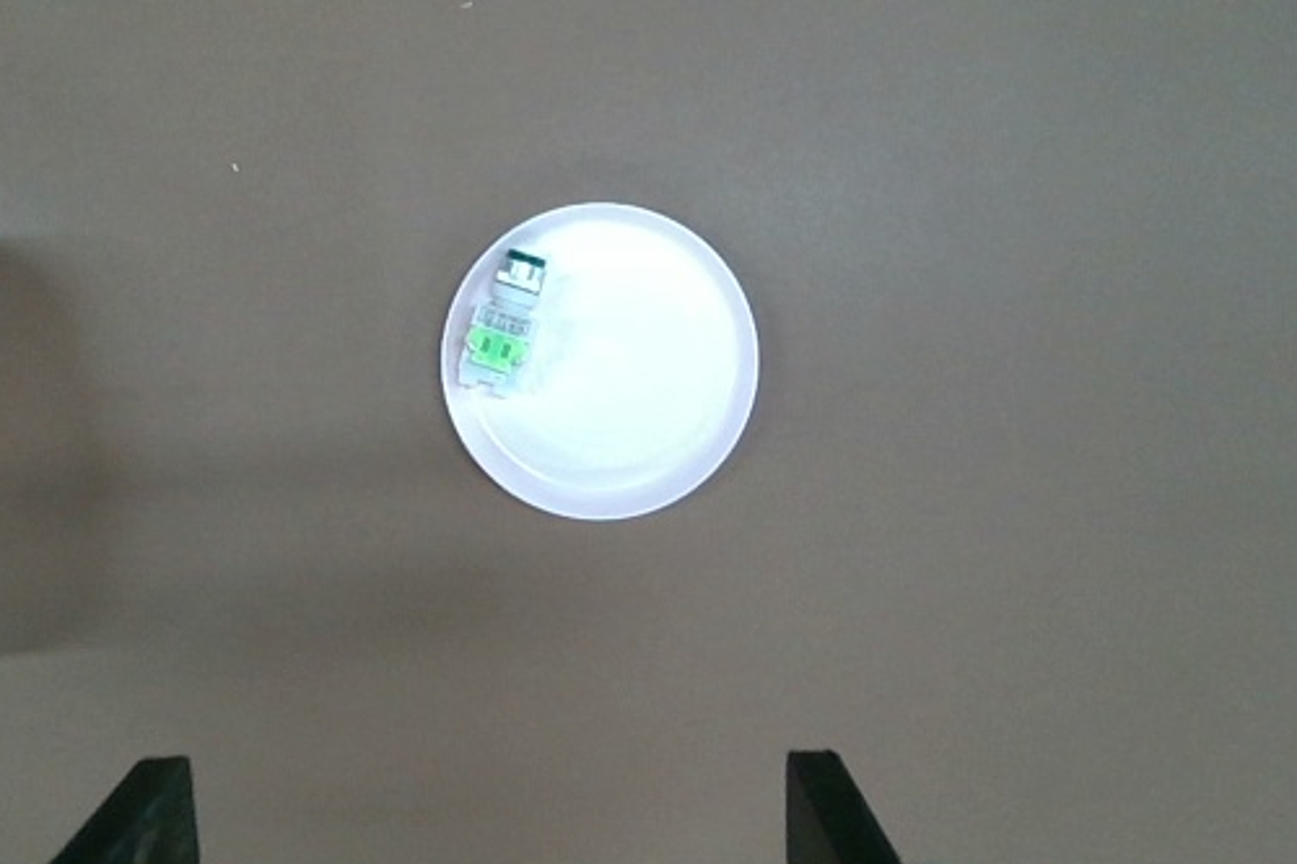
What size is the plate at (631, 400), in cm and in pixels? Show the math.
Actual size ≈ 18.4 cm
Edge pixels: (599, 203), (599, 517)
Size in pixels = 517 − 203 = 314 px
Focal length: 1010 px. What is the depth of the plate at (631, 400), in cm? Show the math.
Distance from the camera = focal length × actual size ÷ size in pixels = 1010 × 18.4 ÷ 314 = 59.2 cm
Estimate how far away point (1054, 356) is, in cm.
59.4
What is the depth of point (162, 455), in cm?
61.3
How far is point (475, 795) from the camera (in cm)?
62.8
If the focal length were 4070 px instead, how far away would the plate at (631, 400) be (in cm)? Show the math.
Distance from the camera = focal length × actual size ÷ size in pixels = 4070 × 18.4 ÷ 314 = 238.5 cm
